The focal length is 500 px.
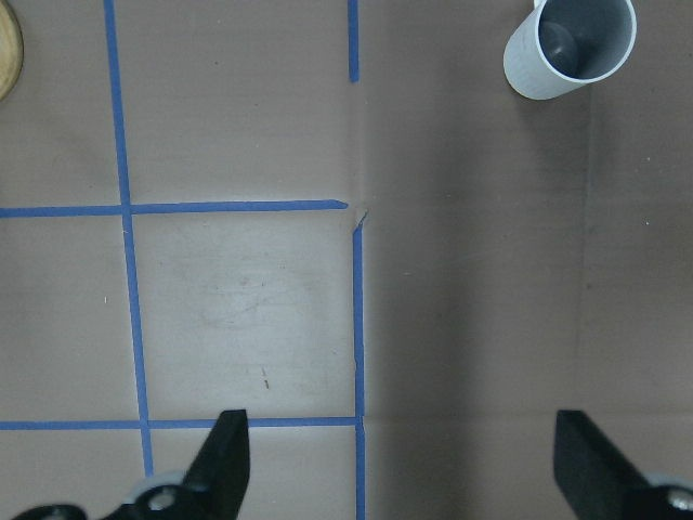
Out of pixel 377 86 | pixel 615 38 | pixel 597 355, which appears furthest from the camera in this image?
pixel 597 355

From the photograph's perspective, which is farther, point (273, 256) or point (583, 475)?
point (273, 256)

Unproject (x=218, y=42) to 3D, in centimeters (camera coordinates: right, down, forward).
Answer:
(-13.0, -21.7, 49.7)

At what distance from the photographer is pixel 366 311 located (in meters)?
0.54

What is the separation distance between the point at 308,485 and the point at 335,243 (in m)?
0.28

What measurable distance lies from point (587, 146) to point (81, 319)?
0.56 meters

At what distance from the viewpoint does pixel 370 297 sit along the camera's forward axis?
21.07 inches

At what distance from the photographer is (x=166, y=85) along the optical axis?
0.50 meters

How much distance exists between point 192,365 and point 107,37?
346mm

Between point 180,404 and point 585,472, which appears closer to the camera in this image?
point 585,472

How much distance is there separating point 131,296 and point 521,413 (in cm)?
44.2

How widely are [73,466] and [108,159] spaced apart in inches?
13.60

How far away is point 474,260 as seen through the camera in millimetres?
528

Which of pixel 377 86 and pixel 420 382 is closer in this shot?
pixel 377 86

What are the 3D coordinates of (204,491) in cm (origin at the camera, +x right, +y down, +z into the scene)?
(-3.2, 5.1, 11.1)

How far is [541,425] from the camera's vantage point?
554 millimetres

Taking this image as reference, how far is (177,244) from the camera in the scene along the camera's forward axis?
0.53 m

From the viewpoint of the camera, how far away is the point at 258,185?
20.42 inches

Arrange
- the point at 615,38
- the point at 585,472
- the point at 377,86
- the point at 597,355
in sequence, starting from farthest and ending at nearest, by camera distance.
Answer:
1. the point at 597,355
2. the point at 377,86
3. the point at 615,38
4. the point at 585,472

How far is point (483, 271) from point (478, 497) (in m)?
0.26

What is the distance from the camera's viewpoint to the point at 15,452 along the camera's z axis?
22.14 inches

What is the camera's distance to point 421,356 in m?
0.54

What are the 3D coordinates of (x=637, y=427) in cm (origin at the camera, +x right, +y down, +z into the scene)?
(31.8, 18.3, 55.4)
